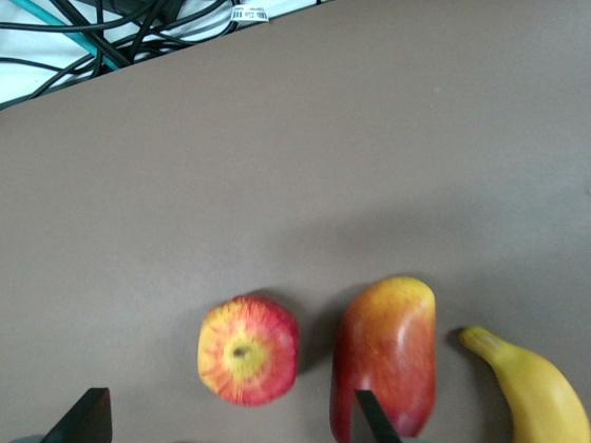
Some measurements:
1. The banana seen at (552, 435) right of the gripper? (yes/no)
Yes.
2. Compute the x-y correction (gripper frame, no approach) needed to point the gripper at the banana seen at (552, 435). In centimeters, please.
19.5 cm to the right and 5.6 cm down.
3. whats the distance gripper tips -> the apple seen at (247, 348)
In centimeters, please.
8.6 cm.
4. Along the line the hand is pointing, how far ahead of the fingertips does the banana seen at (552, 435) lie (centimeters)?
8.4 cm.
